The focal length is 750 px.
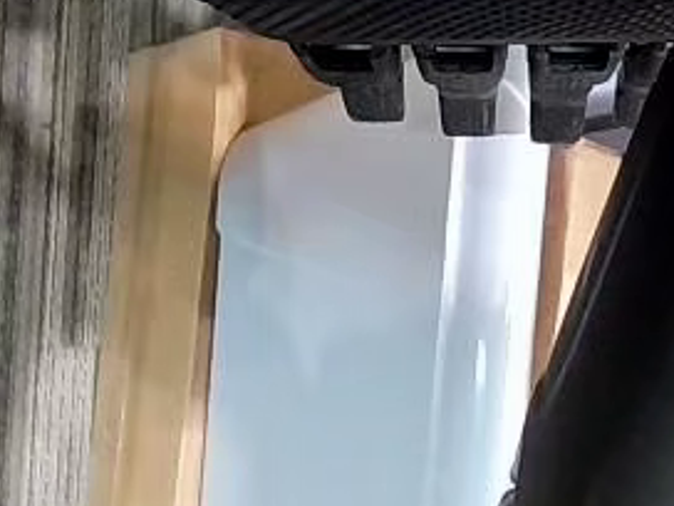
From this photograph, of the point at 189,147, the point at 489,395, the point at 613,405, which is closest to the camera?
the point at 613,405

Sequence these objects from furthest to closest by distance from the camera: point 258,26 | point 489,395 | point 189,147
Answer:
1. point 189,147
2. point 489,395
3. point 258,26

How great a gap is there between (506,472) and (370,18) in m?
0.202

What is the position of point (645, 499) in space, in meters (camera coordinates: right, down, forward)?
(0.029, 0.024, 0.069)

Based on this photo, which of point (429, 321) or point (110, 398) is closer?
point (429, 321)

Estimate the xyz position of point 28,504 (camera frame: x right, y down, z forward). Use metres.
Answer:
(-0.235, 0.199, 0.698)

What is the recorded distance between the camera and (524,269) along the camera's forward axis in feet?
0.843

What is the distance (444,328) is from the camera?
0.279 m

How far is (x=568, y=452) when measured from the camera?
0.075 meters

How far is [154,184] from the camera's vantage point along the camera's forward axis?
0.683 m

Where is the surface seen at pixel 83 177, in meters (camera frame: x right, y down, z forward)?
(-0.198, -0.062, 0.677)

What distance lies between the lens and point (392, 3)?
93mm

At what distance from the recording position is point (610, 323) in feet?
0.221

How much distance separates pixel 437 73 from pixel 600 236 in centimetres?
8.4

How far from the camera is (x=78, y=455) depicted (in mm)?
710

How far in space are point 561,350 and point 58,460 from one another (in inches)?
26.99

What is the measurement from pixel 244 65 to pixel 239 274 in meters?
0.148

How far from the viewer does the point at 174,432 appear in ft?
1.965

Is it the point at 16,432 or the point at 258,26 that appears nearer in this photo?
the point at 258,26

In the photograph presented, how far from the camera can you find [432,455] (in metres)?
0.289

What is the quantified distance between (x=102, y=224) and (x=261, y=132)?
0.234m

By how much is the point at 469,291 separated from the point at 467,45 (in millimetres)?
166
